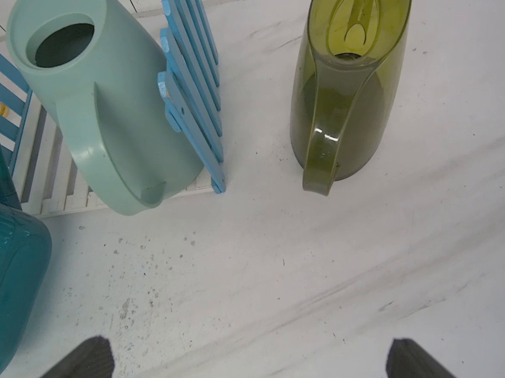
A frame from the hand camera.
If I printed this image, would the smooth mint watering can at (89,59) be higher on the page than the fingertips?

yes

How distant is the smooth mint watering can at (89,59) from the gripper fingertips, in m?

roughly 0.204m

